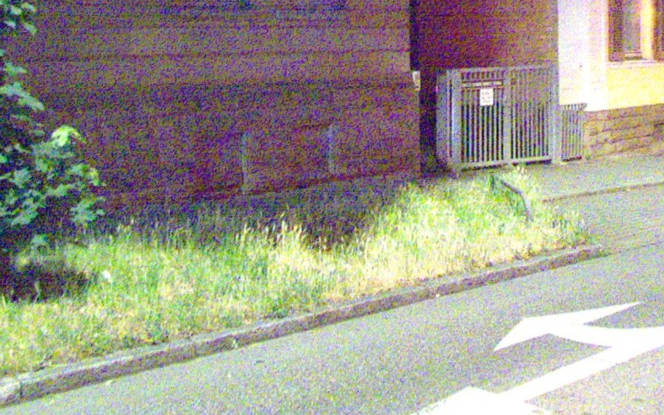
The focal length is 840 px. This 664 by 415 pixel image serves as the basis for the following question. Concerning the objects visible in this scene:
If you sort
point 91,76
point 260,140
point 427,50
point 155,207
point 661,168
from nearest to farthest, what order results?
point 91,76 < point 155,207 < point 260,140 < point 661,168 < point 427,50

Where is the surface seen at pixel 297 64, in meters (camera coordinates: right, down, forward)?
(-0.43, -1.66, 10.05)

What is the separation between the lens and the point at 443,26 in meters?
17.0

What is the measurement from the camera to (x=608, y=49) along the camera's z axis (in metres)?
15.1

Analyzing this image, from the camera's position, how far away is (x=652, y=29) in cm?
1629

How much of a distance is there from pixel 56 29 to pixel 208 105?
1922 millimetres

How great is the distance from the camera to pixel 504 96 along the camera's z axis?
1316cm

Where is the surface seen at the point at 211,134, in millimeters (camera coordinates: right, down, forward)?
(-1361, -793, 9368)

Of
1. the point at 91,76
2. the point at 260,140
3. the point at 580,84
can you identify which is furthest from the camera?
the point at 580,84

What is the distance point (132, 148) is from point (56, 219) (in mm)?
1055

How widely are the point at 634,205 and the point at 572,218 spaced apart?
262 centimetres

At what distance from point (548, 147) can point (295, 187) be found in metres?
5.69

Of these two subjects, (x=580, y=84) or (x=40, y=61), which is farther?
(x=580, y=84)

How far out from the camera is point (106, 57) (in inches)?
325

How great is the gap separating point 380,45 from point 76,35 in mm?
4421

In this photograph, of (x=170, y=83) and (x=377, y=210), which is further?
(x=170, y=83)

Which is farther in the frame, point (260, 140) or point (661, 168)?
point (661, 168)

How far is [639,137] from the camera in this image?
1603cm

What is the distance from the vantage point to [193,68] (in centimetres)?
902

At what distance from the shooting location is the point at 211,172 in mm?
9428

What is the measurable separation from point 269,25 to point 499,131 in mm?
4905

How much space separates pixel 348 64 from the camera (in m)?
10.6

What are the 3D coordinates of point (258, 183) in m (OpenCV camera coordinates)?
(-0.86, -0.28, 9.78)
